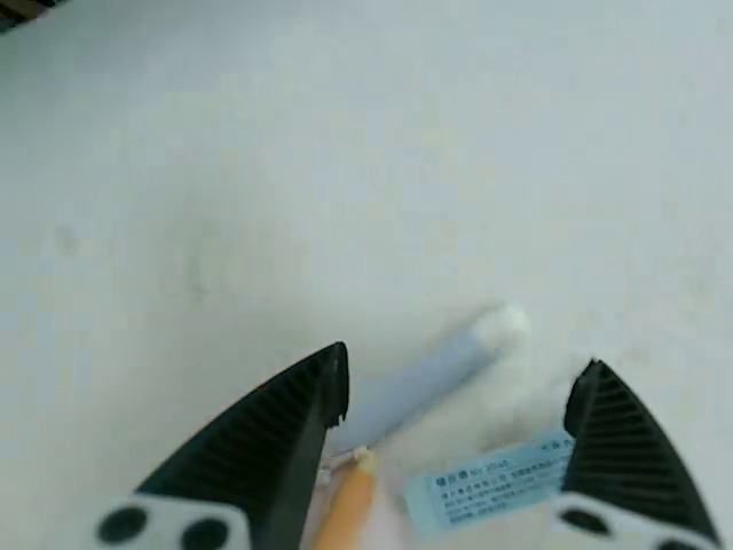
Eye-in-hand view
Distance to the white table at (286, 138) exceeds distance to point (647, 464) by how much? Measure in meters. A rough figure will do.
Approximately 0.11 m.
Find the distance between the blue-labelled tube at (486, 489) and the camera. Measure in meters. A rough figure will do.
Approximately 0.15 m.
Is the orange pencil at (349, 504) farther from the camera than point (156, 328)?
No.
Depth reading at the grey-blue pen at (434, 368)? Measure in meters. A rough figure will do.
Approximately 0.17 m.
